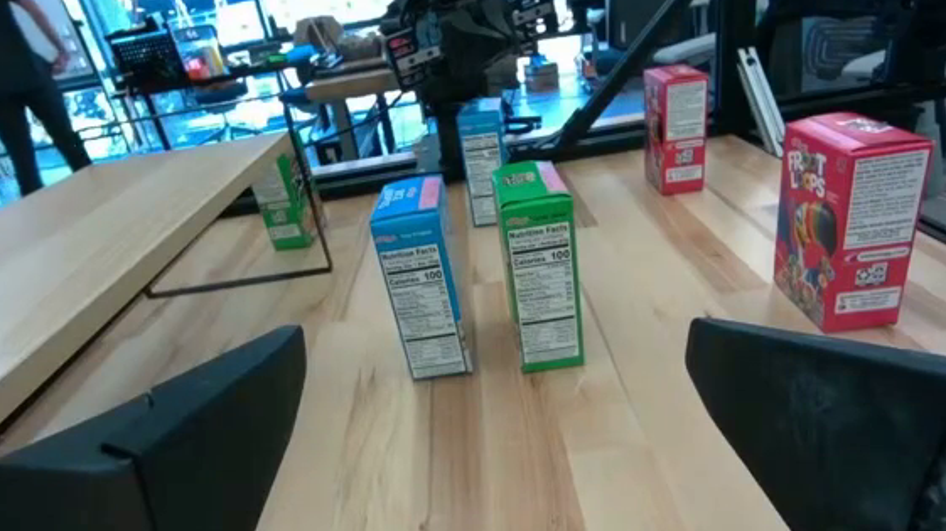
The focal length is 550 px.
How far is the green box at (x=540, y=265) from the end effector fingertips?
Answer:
About 23.8 cm.
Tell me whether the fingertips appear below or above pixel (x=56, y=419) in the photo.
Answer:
The fingertips appear above pixel (x=56, y=419) in the photo.
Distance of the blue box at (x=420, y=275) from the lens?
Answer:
The depth is 35.4 cm.
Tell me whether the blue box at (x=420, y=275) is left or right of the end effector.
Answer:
Confirmed: left.
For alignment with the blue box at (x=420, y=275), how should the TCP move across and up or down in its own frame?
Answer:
The sideways and vertical offset from the gripper's axis to the blue box at (x=420, y=275) is 2.5 cm to the left and 7.8 cm down.
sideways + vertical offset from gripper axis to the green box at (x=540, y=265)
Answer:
It's 5.0 cm to the right and 6.8 cm down.
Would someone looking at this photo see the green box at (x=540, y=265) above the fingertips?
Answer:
Yes.
